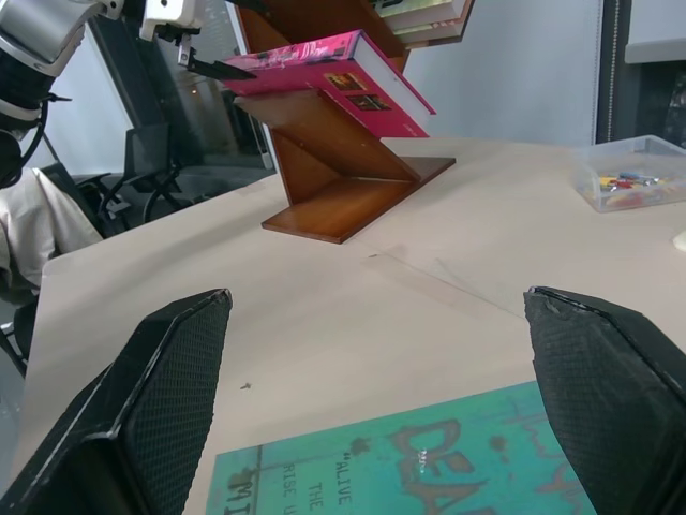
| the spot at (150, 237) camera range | 72.7 centimeters |
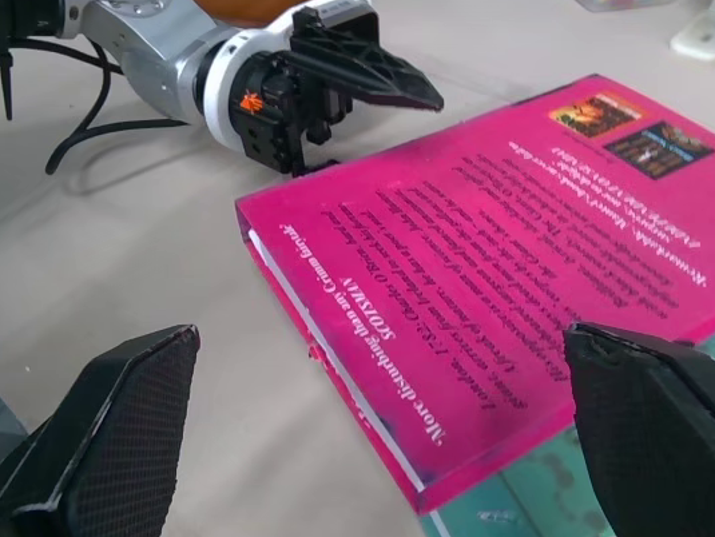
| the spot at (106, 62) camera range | 34.5 centimeters |
